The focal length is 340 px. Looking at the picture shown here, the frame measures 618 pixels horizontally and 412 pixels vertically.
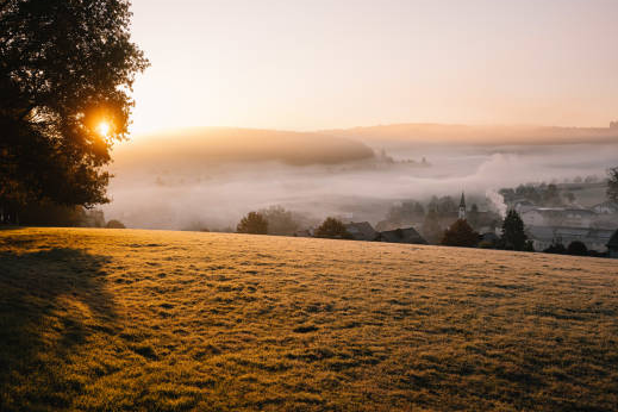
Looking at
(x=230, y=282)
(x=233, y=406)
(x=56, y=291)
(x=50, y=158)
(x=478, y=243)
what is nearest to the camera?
(x=233, y=406)

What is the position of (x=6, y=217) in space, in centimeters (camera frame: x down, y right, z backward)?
(178, -4723, -5193)

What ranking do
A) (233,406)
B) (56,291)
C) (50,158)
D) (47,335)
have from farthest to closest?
(50,158) → (56,291) → (47,335) → (233,406)

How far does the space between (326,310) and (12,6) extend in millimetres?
19688

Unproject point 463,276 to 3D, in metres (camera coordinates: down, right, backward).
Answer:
(3.75, 8.17, -18.56)

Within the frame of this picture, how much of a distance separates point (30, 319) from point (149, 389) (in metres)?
4.49

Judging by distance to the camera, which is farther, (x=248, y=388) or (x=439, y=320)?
(x=439, y=320)

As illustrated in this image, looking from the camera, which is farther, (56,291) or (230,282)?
(230,282)

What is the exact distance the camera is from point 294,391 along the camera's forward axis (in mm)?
7452

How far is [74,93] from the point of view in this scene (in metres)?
17.5

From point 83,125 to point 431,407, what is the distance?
21787mm

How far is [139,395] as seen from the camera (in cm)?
688

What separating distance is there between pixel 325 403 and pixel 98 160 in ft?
67.1

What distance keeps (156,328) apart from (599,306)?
55.0 ft

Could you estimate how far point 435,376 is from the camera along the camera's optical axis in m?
8.41

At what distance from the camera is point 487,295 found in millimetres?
15170

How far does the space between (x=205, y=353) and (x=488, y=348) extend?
7870 millimetres

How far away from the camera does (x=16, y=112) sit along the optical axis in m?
17.1

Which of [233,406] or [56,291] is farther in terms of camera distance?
[56,291]

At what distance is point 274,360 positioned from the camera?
8737 mm

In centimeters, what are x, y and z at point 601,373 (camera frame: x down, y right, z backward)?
(425, 743, -909)

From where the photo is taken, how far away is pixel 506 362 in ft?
30.5

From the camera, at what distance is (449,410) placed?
23.7 feet
